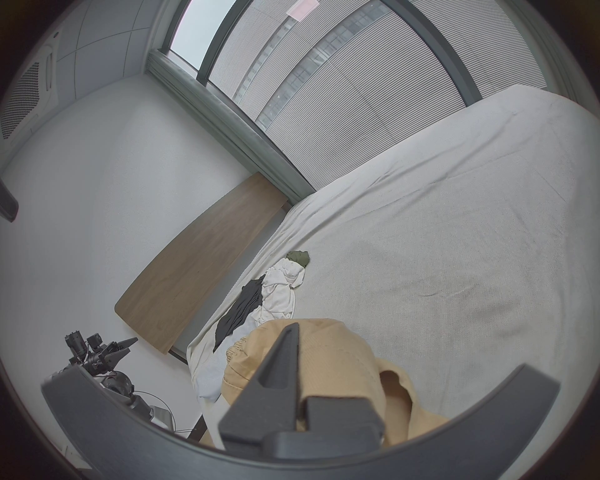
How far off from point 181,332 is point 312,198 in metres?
1.235

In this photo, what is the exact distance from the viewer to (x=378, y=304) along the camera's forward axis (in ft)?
0.826

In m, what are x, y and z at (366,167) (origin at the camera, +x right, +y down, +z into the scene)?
(0.399, -0.442, 0.877)

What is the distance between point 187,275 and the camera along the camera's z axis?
0.836 meters

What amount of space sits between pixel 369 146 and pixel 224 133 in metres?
1.224

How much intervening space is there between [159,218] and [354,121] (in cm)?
147.0

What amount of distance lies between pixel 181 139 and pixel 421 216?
1.711 m

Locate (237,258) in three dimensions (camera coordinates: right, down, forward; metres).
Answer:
(-0.425, 0.119, 1.059)

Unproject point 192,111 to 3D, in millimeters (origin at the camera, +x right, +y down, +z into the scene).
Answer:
(-1025, -1237, 1108)

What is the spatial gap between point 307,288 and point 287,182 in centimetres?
112.5

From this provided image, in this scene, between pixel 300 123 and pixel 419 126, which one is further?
pixel 300 123

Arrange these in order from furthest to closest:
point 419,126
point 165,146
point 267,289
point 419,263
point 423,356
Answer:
point 165,146
point 419,126
point 267,289
point 419,263
point 423,356

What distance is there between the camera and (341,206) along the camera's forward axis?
2.225 ft

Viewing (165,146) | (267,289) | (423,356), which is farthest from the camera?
(165,146)

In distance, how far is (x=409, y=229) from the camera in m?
0.311

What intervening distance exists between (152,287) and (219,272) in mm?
420

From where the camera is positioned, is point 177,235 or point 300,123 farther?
point 300,123

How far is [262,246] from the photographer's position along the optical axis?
4.122 feet

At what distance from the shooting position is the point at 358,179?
80.0cm

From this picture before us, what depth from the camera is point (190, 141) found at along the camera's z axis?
1.119 m

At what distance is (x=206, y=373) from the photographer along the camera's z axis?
375mm

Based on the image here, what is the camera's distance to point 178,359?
640mm

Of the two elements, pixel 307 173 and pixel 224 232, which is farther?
pixel 307 173
